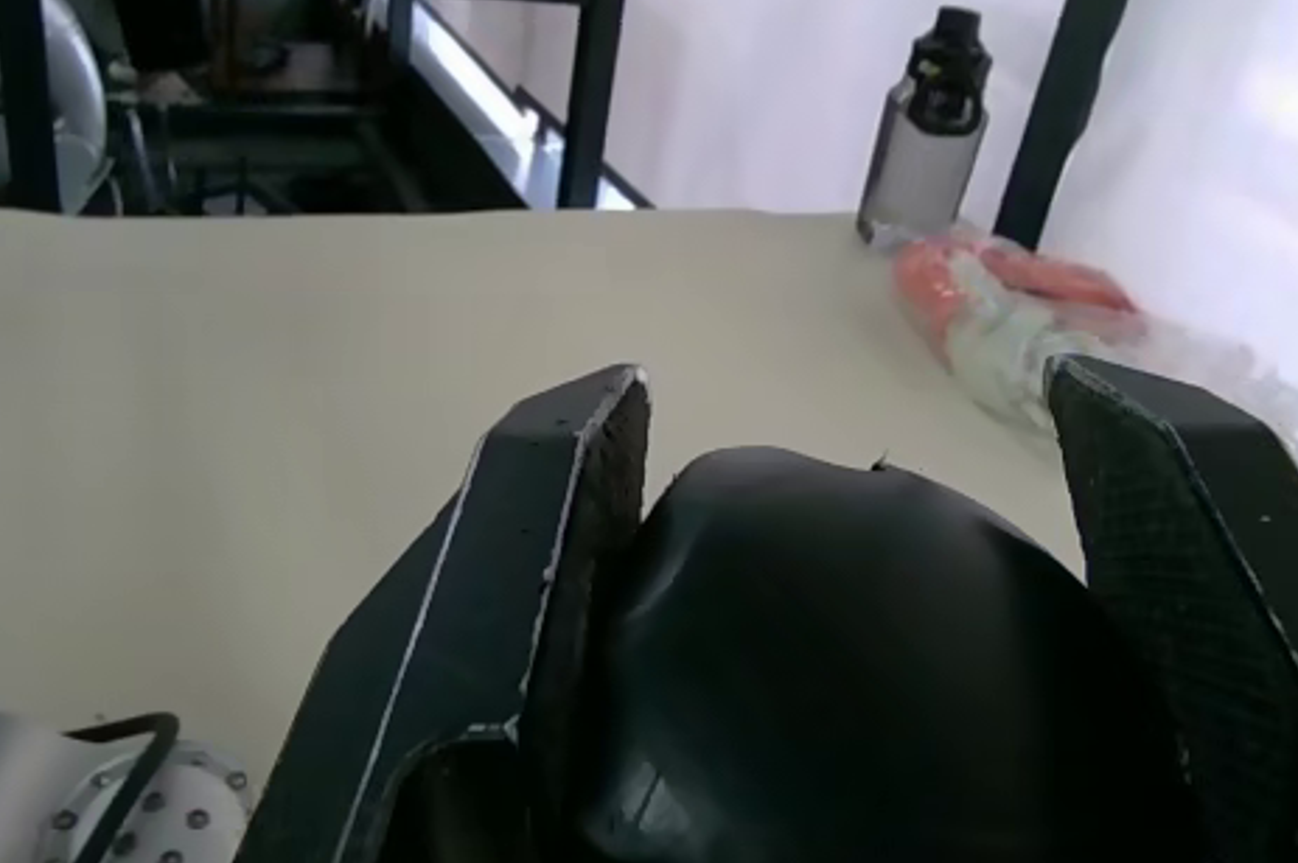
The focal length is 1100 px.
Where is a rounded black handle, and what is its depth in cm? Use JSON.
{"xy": [867, 673], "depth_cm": 6.7}
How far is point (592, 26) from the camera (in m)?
1.55
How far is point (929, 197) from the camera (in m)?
0.88
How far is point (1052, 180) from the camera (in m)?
1.06
